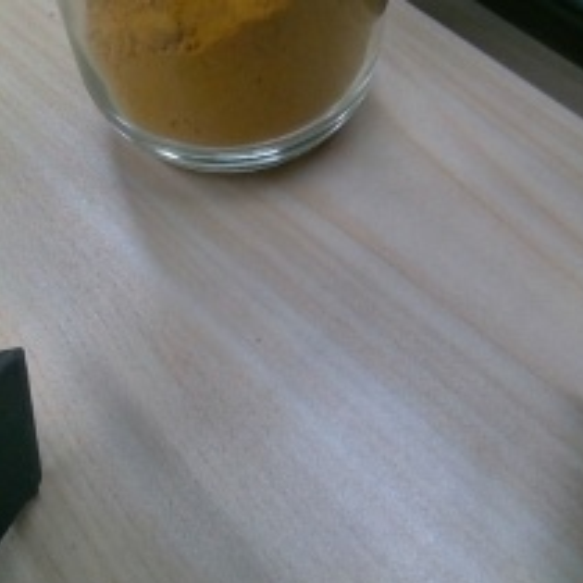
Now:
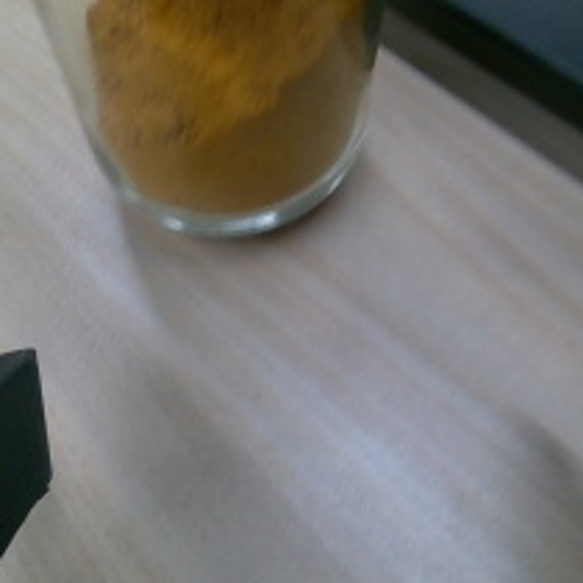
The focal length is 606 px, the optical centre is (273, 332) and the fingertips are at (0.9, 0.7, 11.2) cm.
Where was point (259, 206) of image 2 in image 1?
[260, 140]
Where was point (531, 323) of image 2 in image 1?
[551, 270]
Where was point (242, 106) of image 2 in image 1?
[249, 9]
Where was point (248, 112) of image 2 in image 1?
[256, 14]
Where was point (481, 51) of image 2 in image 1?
out of view
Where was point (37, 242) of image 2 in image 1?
[19, 178]
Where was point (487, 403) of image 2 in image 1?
[504, 352]
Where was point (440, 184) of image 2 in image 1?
[451, 127]
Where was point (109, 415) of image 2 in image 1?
[96, 357]
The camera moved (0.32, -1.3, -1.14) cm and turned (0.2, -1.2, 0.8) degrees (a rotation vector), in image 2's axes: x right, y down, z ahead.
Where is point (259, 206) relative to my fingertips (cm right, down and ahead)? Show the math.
Match in image 1: (260, 140)
Lens distortion: small
With the camera's turn undone = (260, 140) rotated by (-0.2, 1.2, -0.8) degrees = (270, 142)
Parallax in y = 142 - 206 = -64 px
Pixels from centre = 142 - 332 = -190 px
Depth = (focal length * move down - pixels from centre * move ahead) / parallax = (606 * (-1.3) - (-190) * (-1.14)) / (-64) = (-787.8 - 216.6) / (-64) = -1004.4 / (-64) = 15.7 cm
Right of the camera = (x - centre x) * depth / focal length = (259 - 273) * 15.7 / 606 = -0.4 cm
Down from the camera = (y - centre y) * depth / focal length = (206 - 332) * 15.7 / 606 = -3.3 cm
From the fingertips = (right, down, depth) - fingertips = (-0.4, -3.3, 15.7) - (0.9, 0.7, 11.2) = (-1.3, -4.0, 4.5) cm
Is that point where the fingertips would close? no
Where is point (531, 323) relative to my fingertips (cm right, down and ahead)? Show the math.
Match in image 1: (551, 270)
Lens distortion: small
With the camera's turn undone = (551, 270) rotated by (-0.2, 1.2, -0.8) degrees = (566, 268)
Parallax in y = 268 - 323 = -55 px
Pixels from centre = 268 - 332 = -64 px
Depth = (focal length * move down - pixels from centre * move ahead) / parallax = (606 * (-1.3) - (-64) * (-1.14)) / (-55) = (-787.8 - 72.96) / (-55) = -860.76 / (-55) = 15.7 cm
Right of the camera = (x - centre x) * depth / focal length = (531 - 273) * 15.7 / 606 = 6.7 cm
Down from the camera = (y - centre y) * depth / focal length = (323 - 332) * 15.7 / 606 = -0.2 cm
From the fingertips = (right, down, depth) - fingertips = (6.7, -0.2, 15.7) - (0.9, 0.7, 11.2) = (5.8, -0.9, 4.5) cm
Is that point where the fingertips would close? no
